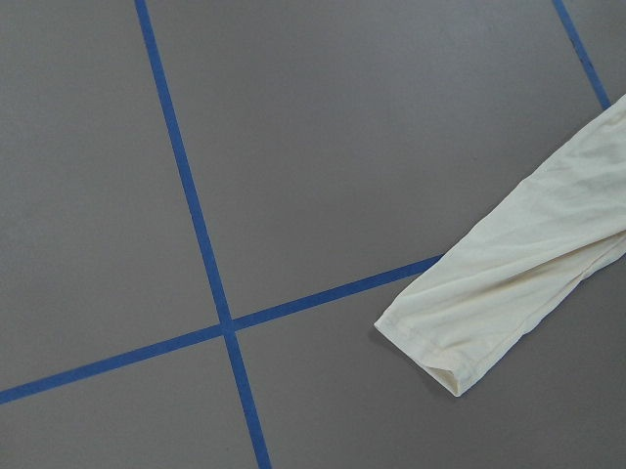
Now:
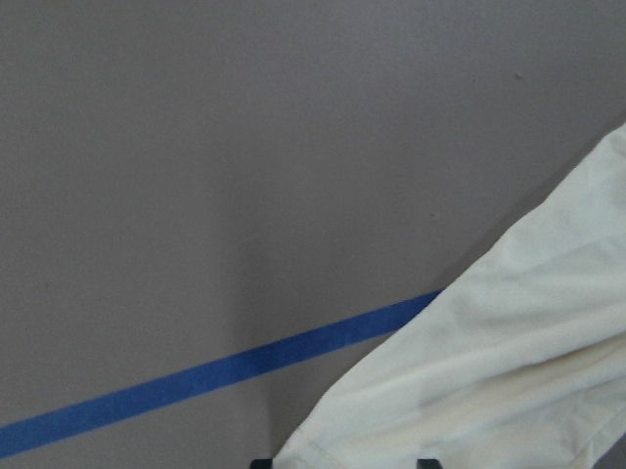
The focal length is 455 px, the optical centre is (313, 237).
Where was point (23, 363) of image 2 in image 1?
[281, 283]
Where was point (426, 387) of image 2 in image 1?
[442, 293]
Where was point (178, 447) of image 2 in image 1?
[339, 317]
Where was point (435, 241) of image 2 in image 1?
[441, 232]
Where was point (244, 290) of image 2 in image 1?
[360, 255]
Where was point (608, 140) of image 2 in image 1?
[521, 182]
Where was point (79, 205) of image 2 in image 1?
[297, 224]
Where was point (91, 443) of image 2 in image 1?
[306, 314]
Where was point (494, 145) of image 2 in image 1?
[465, 189]
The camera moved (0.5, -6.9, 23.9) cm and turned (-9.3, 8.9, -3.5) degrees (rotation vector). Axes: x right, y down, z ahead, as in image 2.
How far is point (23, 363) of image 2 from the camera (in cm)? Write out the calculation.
Same point in image 1: (281, 283)
Lens distortion: small
Without the rotation = (281, 283) rotated by (9.3, -8.9, 3.5) degrees = (208, 205)
Shift in x = 208 - 23 = 185 px
Pixels from centre = 208 - 313 = -105 px
Depth = (focal length * move right - pixels from centre * move ahead) / shift = (455 * 0.5 - (-105) * 23.9) / 185 = (227.5 - (-2509.5)) / 185 = 2737 / 185 = 14.8 cm
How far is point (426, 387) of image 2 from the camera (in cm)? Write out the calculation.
Same point in image 1: (442, 293)
Lens distortion: small
Without the rotation = (442, 293) rotated by (9.3, -8.9, 3.5) degrees = (366, 224)
Shift in y = 224 - 387 = -163 px
Pixels from centre = 224 - 237 = -13 px
Depth = (focal length * move down - pixels from centre * move ahead) / shift = (455 * (-6.9) - (-13) * 23.9) / (-163) = (-3139.5 - (-310.7)) / (-163) = -2828.8 / (-163) = 17.4 cm
